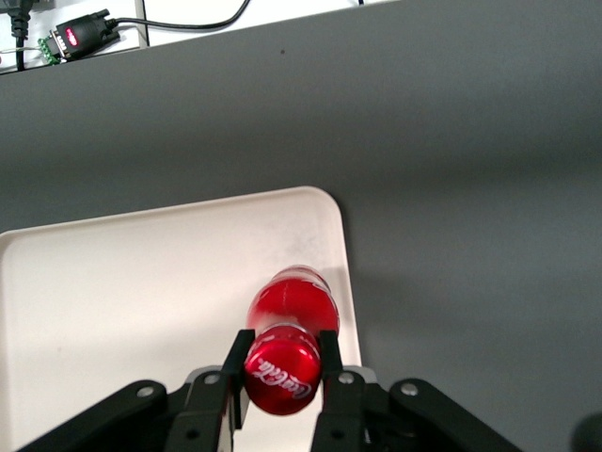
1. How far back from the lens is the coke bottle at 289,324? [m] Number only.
0.13
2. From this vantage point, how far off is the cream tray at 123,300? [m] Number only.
0.36
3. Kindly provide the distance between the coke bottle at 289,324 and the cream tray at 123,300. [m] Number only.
0.29
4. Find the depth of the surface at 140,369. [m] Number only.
0.35
